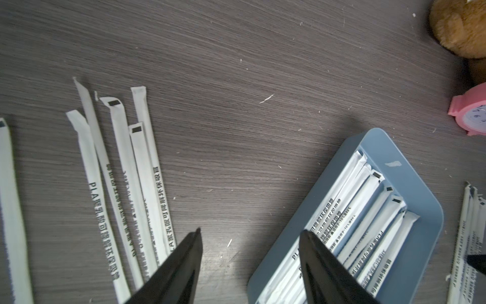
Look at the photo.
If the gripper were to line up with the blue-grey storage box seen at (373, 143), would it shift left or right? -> Right.
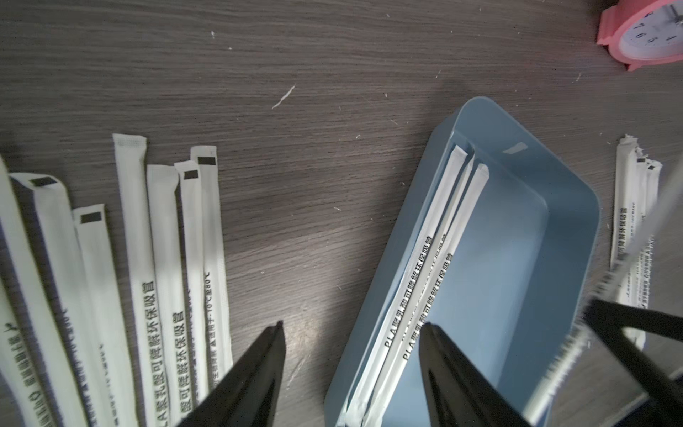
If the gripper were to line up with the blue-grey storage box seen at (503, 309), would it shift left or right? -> Right.
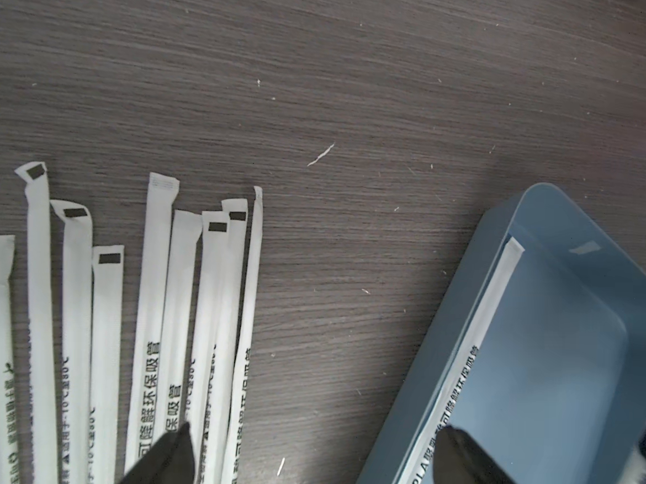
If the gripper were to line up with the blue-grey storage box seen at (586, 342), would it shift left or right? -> Right.
